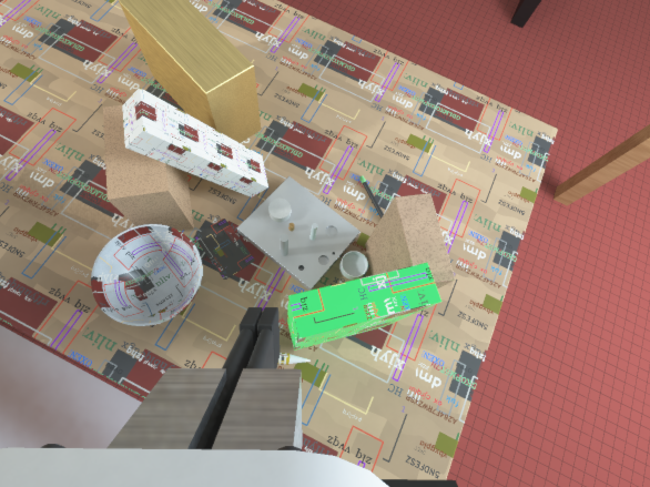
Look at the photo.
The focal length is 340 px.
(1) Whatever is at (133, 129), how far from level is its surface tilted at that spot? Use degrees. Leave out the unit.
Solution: 39
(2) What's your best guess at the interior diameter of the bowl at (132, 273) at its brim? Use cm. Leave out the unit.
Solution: 13
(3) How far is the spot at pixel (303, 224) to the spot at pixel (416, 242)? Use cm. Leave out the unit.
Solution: 20
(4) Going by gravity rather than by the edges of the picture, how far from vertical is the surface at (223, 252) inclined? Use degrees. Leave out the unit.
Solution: 90
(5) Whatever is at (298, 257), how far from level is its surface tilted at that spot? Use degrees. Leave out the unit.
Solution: 0
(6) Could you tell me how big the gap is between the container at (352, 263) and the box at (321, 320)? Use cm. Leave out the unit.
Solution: 4
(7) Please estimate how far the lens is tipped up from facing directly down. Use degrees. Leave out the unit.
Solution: 22
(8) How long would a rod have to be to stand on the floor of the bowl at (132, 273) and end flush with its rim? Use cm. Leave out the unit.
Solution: 6
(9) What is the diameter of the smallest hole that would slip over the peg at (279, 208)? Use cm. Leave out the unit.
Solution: 3
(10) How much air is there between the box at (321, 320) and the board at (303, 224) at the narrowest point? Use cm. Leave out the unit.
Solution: 4
